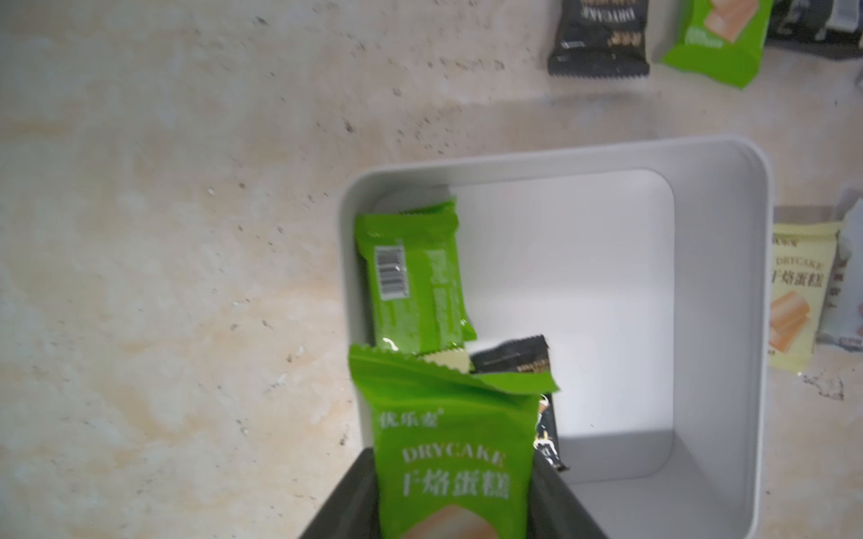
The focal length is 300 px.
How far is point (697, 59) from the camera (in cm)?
16.1
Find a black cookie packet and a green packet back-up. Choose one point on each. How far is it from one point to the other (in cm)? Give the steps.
Black cookie packet: pixel (795, 17), depth ≈ 15.4 cm
Green packet back-up: pixel (409, 251), depth ≈ 14.8 cm
Gap across the image ≈ 22.6 cm
Depth gap = 15.4 - 14.8 = 0.6 cm
Straight-line distance = √(gap across the image² + depth gap²) = √(22.6² + 0.6²) = 22.6 cm
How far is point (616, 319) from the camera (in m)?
0.180
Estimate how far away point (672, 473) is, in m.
0.178
